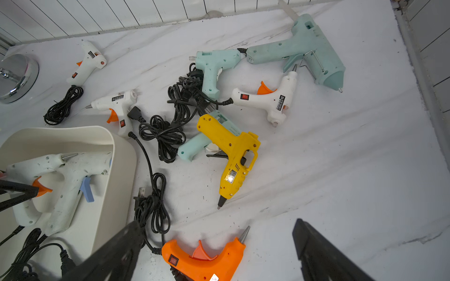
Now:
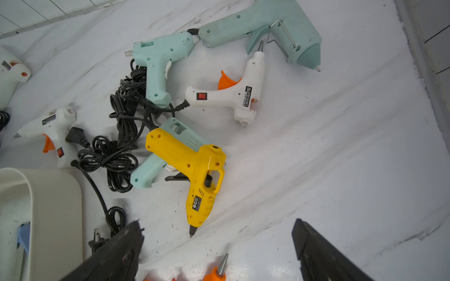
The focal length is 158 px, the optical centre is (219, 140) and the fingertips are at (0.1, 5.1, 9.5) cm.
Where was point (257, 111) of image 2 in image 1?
[287, 116]
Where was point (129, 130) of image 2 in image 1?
[184, 112]
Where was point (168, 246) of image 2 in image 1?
[197, 214]
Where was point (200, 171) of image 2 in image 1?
[240, 149]
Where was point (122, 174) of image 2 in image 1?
[170, 148]
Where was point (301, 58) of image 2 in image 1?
[327, 81]
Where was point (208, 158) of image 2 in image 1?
[248, 139]
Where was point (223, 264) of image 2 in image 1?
[244, 235]
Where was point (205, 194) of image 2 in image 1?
[240, 169]
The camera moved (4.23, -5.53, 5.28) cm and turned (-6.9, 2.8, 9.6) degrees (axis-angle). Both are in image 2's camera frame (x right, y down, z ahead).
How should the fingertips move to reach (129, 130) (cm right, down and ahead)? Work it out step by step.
Match in image 1: (184, 112)
Lens distortion: small
With the camera's turn undone = (184, 112) rotated by (6.9, -2.8, -9.6) degrees = (169, 99)
Parallax in x = 169 - 129 = 40 px
Pixels from centre = 169 - 219 = -50 px
Depth = (focal length · move right - pixels from centre · move ahead) / parallax = (158 · 4.23 - (-50) · 5.28) / 40 = (668.34 - (-264)) / 40 = 932.34 / 40 = 23.3 cm
Right of the camera = (x - centre x) · depth / focal length = (129 - 219) · 23.3 / 158 = -13.3 cm
Down from the camera = (y - centre y) · depth / focal length = (130 - 140) · 23.3 / 158 = -1.5 cm
From the fingertips = (right, down, depth) - fingertips = (-13.3, -1.5, 23.3) - (0.1, 5.1, 9.5) = (-13.4, -6.6, 13.8) cm
Between the fingers? no
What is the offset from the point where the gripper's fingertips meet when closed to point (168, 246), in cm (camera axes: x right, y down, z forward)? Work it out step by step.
Match in image 1: (197, 214)
Lens distortion: small
With the camera's turn undone = (197, 214) rotated by (6.9, -2.8, -9.6) degrees = (201, 195)
Parallax in y = 195 - 246 = -51 px
Pixels from centre = 195 - 140 = 55 px
Depth = (focal length · move down - pixels from centre · move ahead) / parallax = (158 · (-5.53) - 55 · 5.28) / (-51) = (-873.74 - 290.4) / (-51) = -1164.14 / (-51) = 22.8 cm
Right of the camera ≈ -7.3 cm
Down from the camera ≈ 14.4 cm
From the fingertips = (right, down, depth) - fingertips = (-7.3, 14.4, 22.8) - (0.1, 5.1, 9.5) = (-7.4, 9.3, 13.3) cm
Between the fingers? no
